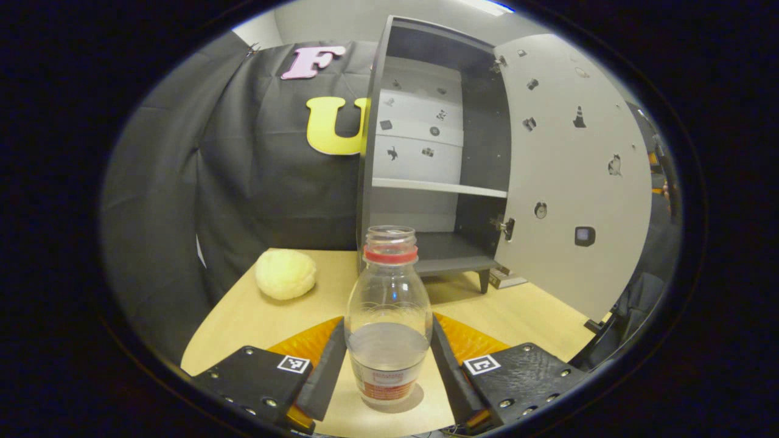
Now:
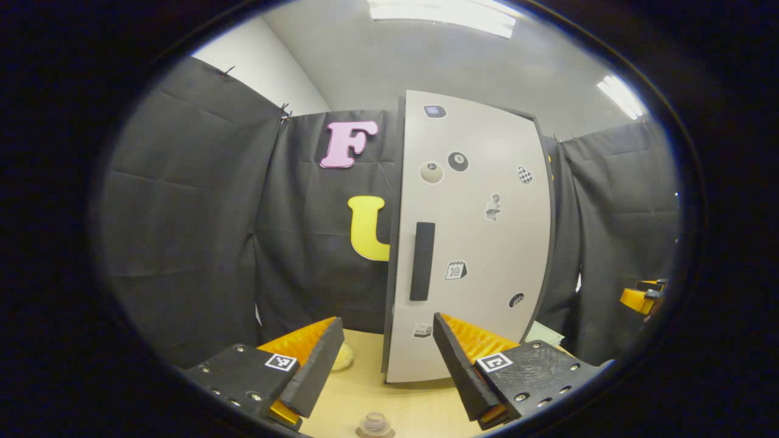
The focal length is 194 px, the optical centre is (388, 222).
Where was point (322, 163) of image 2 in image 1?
[284, 76]
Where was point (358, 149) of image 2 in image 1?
[322, 65]
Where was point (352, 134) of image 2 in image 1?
[319, 55]
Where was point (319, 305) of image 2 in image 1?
[267, 218]
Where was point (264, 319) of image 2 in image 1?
[206, 253]
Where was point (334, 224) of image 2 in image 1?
[290, 123]
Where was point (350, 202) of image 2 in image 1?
[309, 102]
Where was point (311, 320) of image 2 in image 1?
[259, 245]
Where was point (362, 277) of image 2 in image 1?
[316, 176]
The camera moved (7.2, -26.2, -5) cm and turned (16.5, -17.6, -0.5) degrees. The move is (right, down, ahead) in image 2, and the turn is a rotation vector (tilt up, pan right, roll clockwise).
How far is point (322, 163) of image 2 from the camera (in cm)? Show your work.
Same point in image 1: (284, 76)
Lens distortion: too large to triangulate
Depth ~ 98.0 cm
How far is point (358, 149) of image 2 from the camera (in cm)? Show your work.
Same point in image 1: (322, 65)
Lens distortion: too large to triangulate
Depth ~ 99.4 cm
